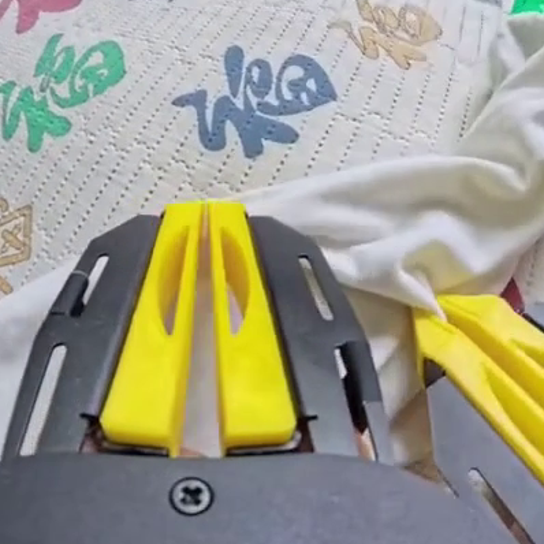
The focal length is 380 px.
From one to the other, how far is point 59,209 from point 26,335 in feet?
0.24

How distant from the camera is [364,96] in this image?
19.3 centimetres

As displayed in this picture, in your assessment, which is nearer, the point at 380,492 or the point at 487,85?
the point at 380,492

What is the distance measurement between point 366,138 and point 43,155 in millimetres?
191

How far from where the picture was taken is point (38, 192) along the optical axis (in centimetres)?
19.3

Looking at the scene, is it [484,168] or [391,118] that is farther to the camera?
[391,118]

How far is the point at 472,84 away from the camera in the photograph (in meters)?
0.19

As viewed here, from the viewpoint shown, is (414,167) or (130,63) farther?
(130,63)

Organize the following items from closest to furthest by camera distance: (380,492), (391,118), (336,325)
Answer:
(380,492), (336,325), (391,118)

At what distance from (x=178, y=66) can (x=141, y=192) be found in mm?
90

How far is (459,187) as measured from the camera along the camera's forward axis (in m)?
0.16

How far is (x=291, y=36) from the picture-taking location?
208 millimetres

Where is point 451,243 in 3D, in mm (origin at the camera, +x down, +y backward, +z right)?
(-9, -154, 76)

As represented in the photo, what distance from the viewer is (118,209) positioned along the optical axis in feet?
0.61

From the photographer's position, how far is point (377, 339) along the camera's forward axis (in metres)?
0.16

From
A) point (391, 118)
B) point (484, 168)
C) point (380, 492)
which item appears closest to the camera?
point (380, 492)

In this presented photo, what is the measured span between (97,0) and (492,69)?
0.994ft

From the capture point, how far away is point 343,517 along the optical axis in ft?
0.17

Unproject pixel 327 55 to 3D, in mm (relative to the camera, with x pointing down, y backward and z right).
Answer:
(-125, -202, 37)

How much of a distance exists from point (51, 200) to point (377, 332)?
18.4 centimetres

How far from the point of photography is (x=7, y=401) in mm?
161

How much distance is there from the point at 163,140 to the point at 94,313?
0.14 m

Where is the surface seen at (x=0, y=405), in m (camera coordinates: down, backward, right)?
(0.077, -0.163, -0.135)
